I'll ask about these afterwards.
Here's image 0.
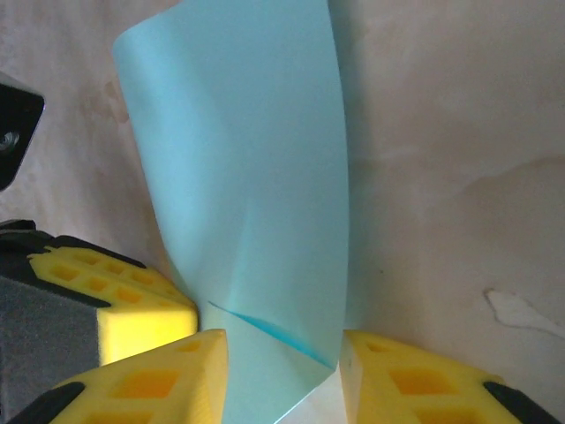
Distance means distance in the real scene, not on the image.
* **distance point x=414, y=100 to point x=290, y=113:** 32 mm.
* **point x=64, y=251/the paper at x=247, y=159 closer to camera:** The paper at x=247, y=159.
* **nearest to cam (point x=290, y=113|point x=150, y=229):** Point x=290, y=113.
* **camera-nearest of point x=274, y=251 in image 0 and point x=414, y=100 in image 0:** Point x=414, y=100 in image 0.
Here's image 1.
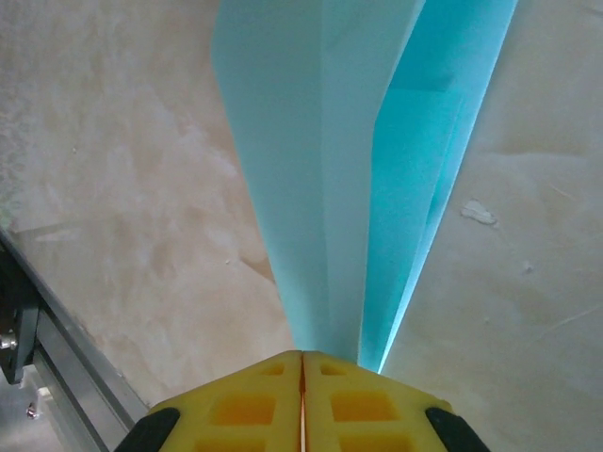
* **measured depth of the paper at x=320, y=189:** 108 mm.
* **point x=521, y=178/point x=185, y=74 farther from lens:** Point x=185, y=74.
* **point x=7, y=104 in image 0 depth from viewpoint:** 121 mm.
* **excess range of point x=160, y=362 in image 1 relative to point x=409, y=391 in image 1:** 84 mm.
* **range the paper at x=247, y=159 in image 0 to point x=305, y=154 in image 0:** 21 mm.
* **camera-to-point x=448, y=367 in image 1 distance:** 82 mm.
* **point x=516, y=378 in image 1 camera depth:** 74 mm.
